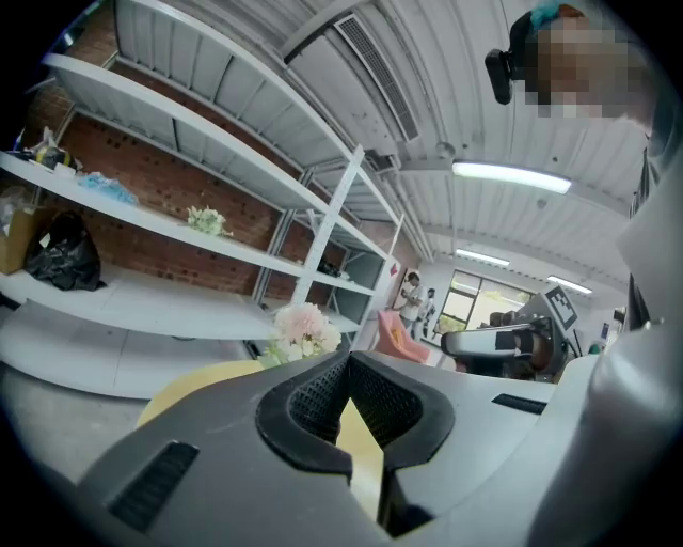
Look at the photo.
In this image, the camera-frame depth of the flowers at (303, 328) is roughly 25 cm.
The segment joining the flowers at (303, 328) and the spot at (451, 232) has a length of 387 cm.
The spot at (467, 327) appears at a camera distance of 422 cm.
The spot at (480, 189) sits 175 cm from the camera.
